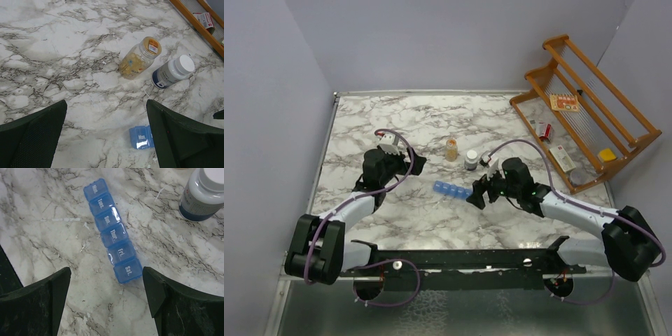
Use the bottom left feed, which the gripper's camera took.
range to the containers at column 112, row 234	20.9 cm
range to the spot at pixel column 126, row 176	23.8 cm
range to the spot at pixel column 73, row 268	24.5 cm
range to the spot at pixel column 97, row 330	22.2 cm
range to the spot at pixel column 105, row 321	22.0 cm
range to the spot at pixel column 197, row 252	19.6 cm
